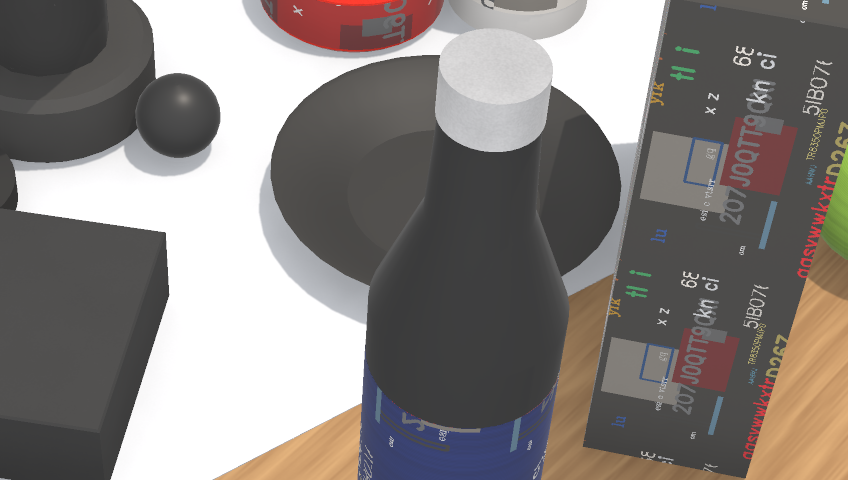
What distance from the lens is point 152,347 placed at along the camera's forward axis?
0.723 meters

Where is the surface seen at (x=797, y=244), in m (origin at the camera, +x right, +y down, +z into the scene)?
(0.119, 0.001, 0.608)

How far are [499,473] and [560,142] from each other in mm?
245

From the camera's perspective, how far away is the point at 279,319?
0.738 m

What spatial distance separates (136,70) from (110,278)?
4.71 inches

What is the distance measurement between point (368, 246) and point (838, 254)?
0.193 meters

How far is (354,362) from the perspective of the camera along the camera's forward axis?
2.380 feet

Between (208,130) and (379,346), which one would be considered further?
(208,130)

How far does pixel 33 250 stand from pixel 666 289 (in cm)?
23.6

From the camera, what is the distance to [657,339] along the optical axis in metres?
0.654

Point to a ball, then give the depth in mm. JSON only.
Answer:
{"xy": [178, 115], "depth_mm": 771}

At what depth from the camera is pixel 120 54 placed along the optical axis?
78.6 cm

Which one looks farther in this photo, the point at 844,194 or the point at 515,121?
the point at 844,194

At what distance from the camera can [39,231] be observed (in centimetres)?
71.2

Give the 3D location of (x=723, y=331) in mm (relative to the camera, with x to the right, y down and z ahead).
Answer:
(101, 31, 644)

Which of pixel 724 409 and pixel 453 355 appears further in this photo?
pixel 724 409

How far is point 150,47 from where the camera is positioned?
795 mm

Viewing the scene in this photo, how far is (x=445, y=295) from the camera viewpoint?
1.755ft
